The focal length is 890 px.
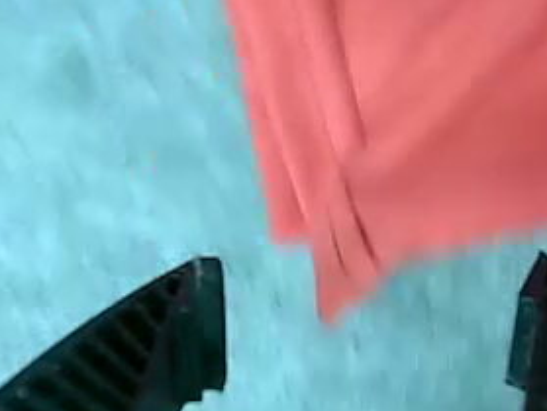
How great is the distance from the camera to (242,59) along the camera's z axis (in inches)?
7.24

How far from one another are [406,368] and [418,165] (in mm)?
56

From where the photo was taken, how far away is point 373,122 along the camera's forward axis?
18.7cm

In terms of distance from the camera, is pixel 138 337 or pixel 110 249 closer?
pixel 138 337

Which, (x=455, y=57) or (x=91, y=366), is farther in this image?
(x=455, y=57)

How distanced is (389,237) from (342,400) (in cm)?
4.8

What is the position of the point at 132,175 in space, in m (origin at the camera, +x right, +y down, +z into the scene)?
(-0.031, -0.007, 0.197)

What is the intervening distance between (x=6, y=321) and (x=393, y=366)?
0.09 meters

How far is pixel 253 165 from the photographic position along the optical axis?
0.20 metres

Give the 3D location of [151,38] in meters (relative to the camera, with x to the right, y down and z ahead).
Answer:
(-0.025, -0.035, 0.182)

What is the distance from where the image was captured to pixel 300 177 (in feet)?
0.63

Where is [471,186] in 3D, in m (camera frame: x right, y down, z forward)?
(0.043, -0.004, 0.193)

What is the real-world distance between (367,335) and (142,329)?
11.0cm

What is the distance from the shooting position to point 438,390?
8.79 inches

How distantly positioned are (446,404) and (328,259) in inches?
2.03

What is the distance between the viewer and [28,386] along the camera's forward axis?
0.10m

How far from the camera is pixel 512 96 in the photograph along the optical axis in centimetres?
18.5

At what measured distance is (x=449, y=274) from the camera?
20.9 cm

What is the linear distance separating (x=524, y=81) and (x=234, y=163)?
0.06m

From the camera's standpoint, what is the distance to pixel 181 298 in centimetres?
12.0
